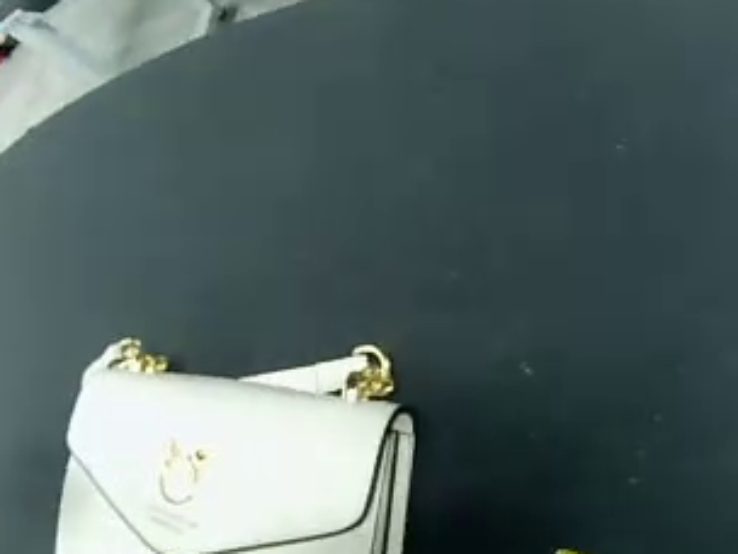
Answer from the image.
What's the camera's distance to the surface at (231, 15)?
It's roughly 1.692 m from the lens.

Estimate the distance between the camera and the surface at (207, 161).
The surface at (207, 161) sits about 0.365 m away.

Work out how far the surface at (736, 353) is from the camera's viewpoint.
0.204 m from the camera.

